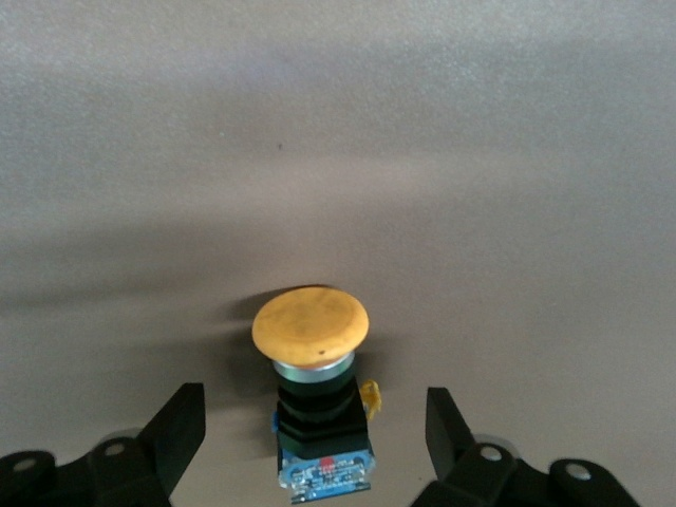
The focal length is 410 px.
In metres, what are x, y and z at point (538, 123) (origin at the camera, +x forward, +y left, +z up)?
(0.140, -0.068, 0.047)

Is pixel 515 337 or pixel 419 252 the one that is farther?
pixel 515 337

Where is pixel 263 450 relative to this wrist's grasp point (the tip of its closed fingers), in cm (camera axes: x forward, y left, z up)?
(1.6, 2.4, -2.3)

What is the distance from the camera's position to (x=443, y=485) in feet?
0.28

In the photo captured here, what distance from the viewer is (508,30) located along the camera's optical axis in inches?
4.98

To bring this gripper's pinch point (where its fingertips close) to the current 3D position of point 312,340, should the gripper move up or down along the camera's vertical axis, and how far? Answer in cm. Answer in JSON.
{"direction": "up", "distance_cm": 3.7}

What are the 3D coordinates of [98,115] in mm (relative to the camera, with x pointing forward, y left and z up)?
(118, 71, 42)

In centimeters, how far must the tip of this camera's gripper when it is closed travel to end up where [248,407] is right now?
2.9

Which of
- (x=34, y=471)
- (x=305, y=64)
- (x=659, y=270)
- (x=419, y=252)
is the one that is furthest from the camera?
(x=659, y=270)

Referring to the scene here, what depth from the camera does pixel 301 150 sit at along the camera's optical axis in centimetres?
13.1

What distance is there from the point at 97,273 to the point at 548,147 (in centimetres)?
16.2

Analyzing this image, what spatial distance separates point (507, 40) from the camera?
0.419ft

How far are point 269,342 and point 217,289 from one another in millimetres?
32

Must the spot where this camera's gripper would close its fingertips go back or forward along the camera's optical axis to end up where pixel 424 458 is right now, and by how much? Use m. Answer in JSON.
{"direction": "forward", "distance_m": 0.034}

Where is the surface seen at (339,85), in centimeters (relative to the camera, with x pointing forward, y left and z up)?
(12.5, 0.1, 5.3)

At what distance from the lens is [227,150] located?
0.420 feet

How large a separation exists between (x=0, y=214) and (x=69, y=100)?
0.04 meters

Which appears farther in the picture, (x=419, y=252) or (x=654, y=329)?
(x=654, y=329)

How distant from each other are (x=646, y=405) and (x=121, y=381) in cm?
24.9

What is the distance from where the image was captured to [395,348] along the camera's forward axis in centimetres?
16.9

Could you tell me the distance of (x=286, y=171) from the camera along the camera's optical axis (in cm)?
13.3

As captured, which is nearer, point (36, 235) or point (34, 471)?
point (34, 471)

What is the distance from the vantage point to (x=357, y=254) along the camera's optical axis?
149 millimetres

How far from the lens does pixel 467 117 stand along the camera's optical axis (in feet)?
0.45

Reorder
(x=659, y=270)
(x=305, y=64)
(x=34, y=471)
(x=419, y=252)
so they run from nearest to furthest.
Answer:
(x=34, y=471), (x=305, y=64), (x=419, y=252), (x=659, y=270)

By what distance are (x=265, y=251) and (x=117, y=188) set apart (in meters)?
0.05

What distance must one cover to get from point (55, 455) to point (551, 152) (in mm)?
225
